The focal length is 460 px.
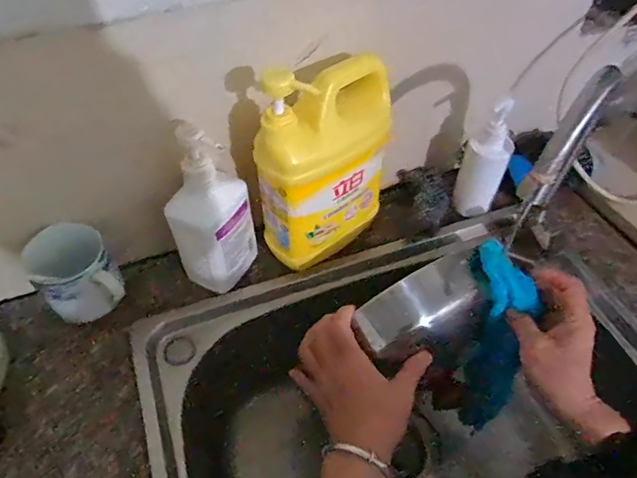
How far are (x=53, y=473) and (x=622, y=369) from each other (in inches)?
22.77

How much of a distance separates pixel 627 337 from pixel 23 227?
644mm

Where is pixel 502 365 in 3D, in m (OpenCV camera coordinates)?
(0.176, 0.121, 0.442)

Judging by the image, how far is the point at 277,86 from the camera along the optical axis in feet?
1.243

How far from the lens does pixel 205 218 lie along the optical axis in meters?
0.465

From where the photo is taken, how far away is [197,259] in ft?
1.624

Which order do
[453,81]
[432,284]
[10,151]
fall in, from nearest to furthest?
[10,151]
[432,284]
[453,81]

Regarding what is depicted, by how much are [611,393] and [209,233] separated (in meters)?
0.455

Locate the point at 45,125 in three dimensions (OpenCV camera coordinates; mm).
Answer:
(-251, -104, 425)

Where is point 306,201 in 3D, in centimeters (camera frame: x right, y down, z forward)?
(-1.2, -3.7, 46.4)

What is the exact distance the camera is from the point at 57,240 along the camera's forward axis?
464 mm

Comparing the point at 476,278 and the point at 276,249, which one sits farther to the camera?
the point at 276,249

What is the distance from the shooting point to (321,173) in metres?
0.454

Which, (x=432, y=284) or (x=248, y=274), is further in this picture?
(x=248, y=274)

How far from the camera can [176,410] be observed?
456 millimetres

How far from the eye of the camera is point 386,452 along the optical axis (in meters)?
0.394

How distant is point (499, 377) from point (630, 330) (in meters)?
0.188

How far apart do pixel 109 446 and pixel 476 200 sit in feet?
1.650

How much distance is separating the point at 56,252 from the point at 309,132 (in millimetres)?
283

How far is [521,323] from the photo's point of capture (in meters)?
0.442

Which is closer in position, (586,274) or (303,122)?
(303,122)

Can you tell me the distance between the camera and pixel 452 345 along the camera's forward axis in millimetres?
465

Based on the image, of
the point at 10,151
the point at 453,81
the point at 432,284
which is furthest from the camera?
the point at 453,81
